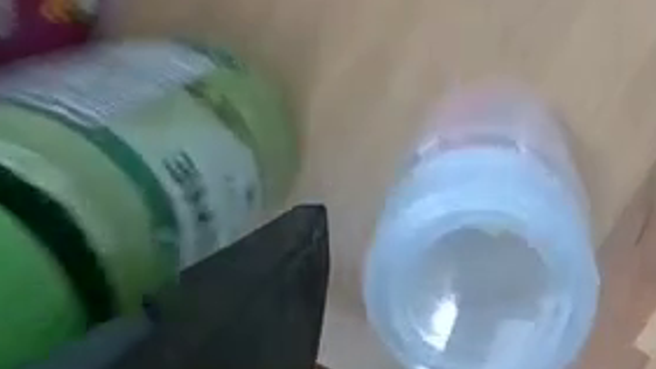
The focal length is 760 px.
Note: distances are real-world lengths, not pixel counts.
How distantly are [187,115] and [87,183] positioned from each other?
28 mm

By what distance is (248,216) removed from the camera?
5.16 inches

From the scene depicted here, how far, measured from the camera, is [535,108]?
170mm

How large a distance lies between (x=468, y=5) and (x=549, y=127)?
0.034 metres

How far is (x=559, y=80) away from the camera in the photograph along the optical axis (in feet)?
0.548

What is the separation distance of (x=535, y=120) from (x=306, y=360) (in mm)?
94

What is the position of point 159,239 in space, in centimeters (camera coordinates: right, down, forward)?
(-2.1, 0.7, 10.3)

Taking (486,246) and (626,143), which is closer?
(486,246)

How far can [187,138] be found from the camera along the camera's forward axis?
0.385 feet

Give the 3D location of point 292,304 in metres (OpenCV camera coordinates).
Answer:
(-0.004, 0.014, 0.091)

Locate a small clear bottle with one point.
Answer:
(479,248)

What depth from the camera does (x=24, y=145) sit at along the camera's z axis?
9.4 cm

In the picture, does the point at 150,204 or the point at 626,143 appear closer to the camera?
the point at 150,204

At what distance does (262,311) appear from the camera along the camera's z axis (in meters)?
0.083

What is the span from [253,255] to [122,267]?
0.016m

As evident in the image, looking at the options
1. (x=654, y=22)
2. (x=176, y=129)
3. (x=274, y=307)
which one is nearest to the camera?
(x=274, y=307)

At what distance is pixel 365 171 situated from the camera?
0.186 metres

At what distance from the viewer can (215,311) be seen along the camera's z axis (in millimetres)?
76
